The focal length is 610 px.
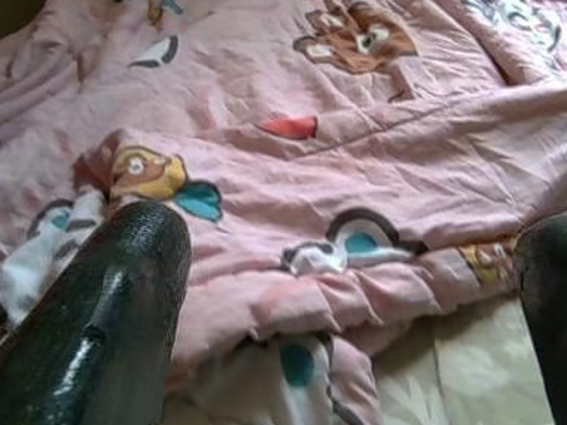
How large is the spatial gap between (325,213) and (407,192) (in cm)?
8.9

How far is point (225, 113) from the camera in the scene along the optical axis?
652 mm

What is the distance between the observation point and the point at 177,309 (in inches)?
4.04

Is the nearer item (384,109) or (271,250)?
(271,250)

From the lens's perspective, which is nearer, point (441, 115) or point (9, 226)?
point (9, 226)

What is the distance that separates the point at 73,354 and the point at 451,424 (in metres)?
0.391

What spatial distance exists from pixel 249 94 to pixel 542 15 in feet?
1.678

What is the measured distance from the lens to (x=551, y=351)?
3.49 inches

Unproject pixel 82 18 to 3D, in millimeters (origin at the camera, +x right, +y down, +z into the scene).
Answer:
(-255, -247, 765)

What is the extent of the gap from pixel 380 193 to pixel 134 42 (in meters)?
0.394

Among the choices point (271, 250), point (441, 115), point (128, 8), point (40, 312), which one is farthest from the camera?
point (128, 8)

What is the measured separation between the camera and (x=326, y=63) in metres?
0.782

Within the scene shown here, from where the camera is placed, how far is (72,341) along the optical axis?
0.064m

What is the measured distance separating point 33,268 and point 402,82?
18.72 inches

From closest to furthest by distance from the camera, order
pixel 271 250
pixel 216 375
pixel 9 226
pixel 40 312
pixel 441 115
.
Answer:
pixel 40 312
pixel 216 375
pixel 271 250
pixel 9 226
pixel 441 115

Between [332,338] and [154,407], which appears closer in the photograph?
[154,407]

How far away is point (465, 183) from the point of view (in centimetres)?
53.2

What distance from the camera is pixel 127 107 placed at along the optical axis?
61.8 centimetres

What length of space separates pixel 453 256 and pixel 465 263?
0.036 ft

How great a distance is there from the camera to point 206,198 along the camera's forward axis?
1.475 feet

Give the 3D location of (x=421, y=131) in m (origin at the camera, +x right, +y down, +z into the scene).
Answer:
(0.134, -0.078, 0.573)

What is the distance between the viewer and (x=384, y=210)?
0.486 metres

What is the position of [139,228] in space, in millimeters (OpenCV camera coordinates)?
(-22, 2, 93)
